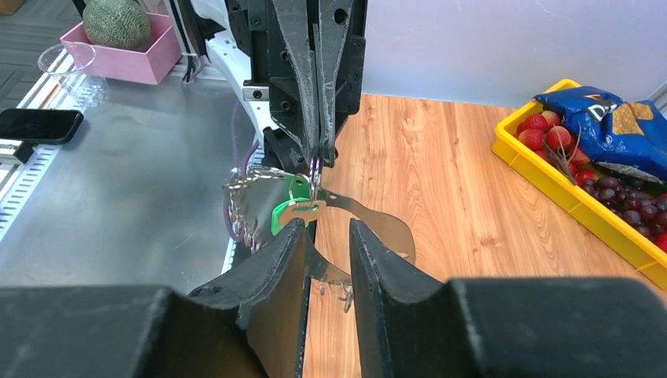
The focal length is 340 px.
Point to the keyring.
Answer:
(380, 228)

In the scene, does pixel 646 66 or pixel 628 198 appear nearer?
pixel 628 198

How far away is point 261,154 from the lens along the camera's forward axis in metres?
0.61

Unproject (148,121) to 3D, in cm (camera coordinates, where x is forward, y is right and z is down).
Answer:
(64.2, -34.8, -12.5)

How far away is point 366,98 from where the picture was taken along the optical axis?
2.342ft

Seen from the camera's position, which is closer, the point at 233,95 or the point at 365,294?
the point at 365,294

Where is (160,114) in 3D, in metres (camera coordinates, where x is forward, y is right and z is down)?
(0.653, -0.329, -0.141)

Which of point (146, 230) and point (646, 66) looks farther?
point (646, 66)

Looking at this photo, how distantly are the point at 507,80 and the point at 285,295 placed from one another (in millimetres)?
793

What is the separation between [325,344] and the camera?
1.482ft

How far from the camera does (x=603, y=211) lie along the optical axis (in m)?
0.52

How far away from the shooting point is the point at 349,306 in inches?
18.27

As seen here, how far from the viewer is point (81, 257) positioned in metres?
0.49

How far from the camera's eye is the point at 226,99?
0.68 metres

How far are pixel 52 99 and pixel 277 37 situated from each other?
0.70 m

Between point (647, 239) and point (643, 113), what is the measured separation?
0.22m

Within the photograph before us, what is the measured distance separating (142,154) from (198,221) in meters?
0.18

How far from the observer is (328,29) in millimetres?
173
